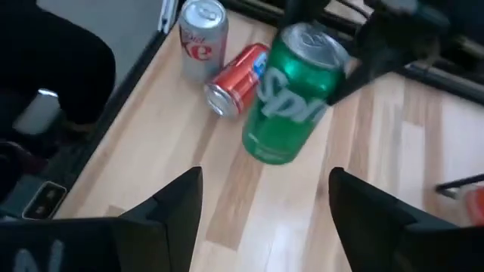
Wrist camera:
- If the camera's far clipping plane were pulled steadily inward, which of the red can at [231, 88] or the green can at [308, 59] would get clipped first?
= the red can
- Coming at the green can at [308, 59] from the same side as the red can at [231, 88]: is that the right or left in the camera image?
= left
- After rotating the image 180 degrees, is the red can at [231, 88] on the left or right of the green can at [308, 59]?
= right
